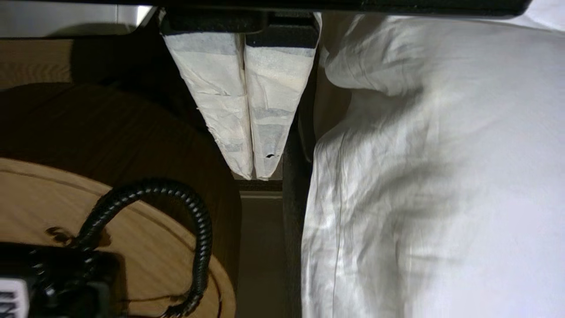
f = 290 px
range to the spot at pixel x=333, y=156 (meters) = 0.272
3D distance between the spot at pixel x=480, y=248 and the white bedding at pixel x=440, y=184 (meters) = 0.051
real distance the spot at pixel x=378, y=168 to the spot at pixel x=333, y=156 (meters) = 0.049
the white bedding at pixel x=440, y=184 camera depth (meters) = 0.192
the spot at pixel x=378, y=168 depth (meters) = 0.235
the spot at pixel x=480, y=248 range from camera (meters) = 0.193
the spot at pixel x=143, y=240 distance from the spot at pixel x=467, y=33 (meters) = 0.318
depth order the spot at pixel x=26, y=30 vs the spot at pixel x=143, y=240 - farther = spot at pixel x=26, y=30
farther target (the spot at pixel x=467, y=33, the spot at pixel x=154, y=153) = spot at pixel x=154, y=153
